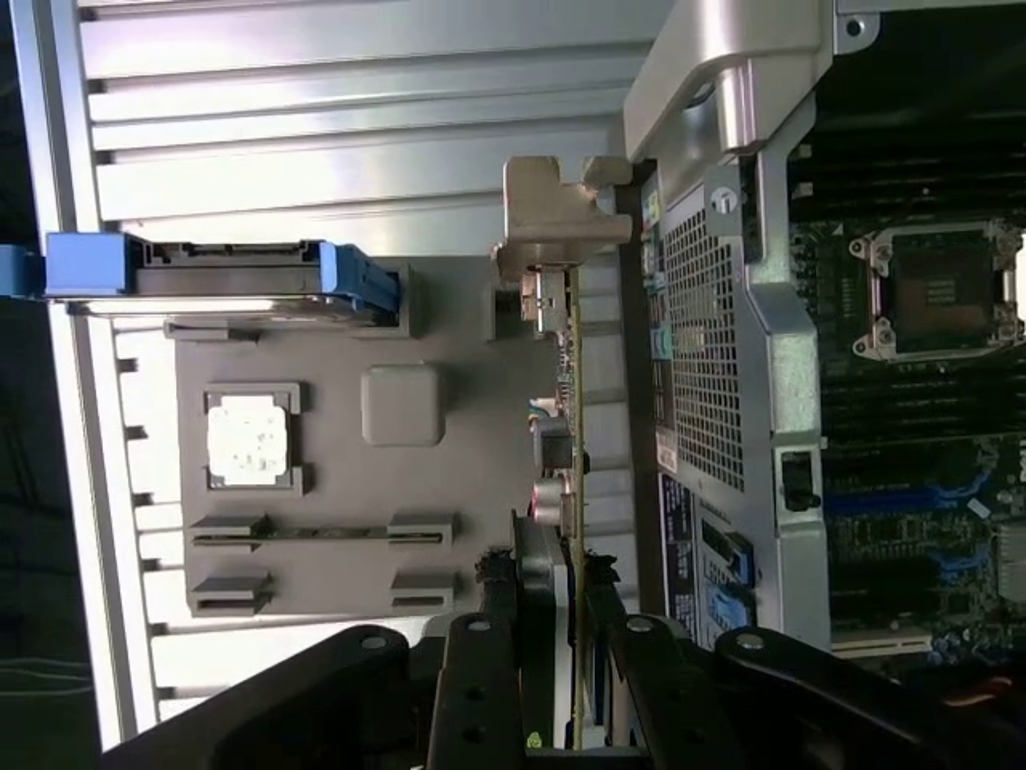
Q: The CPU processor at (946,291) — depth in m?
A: The depth is 0.351 m.
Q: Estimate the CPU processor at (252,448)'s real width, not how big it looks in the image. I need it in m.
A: I'd estimate 0.047 m.
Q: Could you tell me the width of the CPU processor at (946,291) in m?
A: About 0.081 m across.
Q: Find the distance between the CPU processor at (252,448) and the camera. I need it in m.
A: It's roughly 0.350 m from the lens.
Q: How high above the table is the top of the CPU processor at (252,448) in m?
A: It reaches 0.022 m.
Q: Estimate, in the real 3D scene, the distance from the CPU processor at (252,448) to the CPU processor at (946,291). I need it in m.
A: approx 0.398 m
